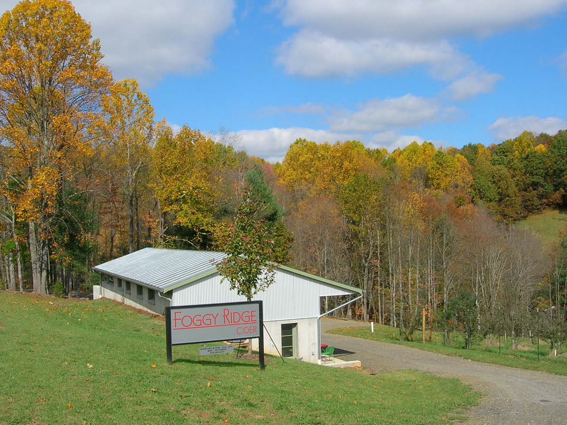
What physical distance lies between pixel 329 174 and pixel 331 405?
1711 inches

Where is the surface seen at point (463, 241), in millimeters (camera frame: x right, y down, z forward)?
(17373, 2751, 47885)

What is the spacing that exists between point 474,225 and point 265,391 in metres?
44.5

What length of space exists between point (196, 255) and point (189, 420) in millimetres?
18177

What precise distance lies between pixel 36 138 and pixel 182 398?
2335 centimetres

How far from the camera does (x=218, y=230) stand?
14.4 metres

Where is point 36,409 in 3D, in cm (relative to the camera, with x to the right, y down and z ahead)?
(-341, 271, 681)

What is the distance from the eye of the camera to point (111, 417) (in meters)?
6.77

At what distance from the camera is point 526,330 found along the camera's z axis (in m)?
33.5

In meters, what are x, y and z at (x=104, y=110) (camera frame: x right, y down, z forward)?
(-11.00, -6.26, 30.00)

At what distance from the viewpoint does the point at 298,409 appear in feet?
27.3

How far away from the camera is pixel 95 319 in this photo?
20.0m

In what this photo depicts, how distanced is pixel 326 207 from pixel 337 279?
6894 mm

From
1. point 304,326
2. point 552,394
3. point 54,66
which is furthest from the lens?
point 54,66

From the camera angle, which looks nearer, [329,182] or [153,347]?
[153,347]

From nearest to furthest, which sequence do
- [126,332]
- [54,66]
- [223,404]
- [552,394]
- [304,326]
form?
[223,404] → [552,394] → [126,332] → [304,326] → [54,66]

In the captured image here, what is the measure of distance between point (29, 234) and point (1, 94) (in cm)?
782

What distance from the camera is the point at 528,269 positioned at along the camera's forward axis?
4210 centimetres

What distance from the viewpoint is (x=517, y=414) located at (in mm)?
9651

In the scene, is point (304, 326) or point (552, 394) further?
point (304, 326)

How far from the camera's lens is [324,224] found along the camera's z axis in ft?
152

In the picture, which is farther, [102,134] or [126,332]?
[102,134]

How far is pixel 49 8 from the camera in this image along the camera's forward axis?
26.0 metres
